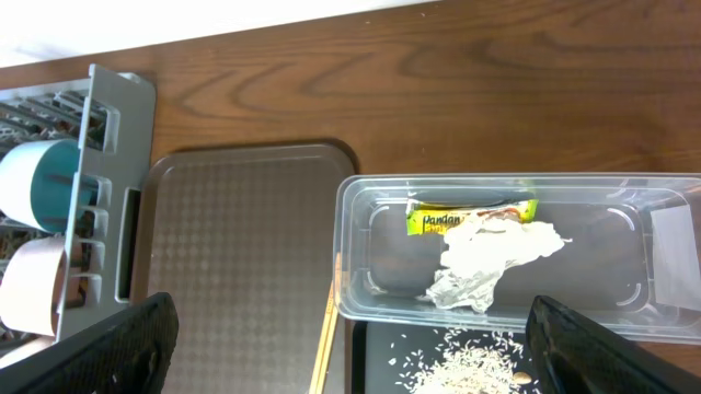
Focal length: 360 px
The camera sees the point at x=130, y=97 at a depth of 489mm.
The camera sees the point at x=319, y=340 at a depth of 414mm.
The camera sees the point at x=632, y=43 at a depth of 408mm.
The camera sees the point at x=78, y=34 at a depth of 533mm.
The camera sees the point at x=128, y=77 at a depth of 516mm.
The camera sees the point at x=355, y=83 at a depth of 470mm.
